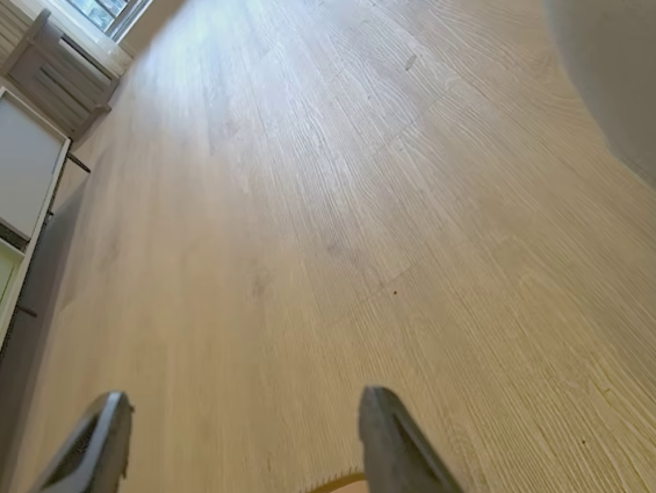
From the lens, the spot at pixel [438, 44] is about 117.0 centimeters away.
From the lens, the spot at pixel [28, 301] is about 223.3 centimeters away.
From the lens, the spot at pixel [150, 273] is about 148.4 centimeters away.
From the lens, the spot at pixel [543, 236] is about 71.7 centimeters away.
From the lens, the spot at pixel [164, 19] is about 382.8 centimeters away.
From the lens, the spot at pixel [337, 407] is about 75.4 centimeters away.
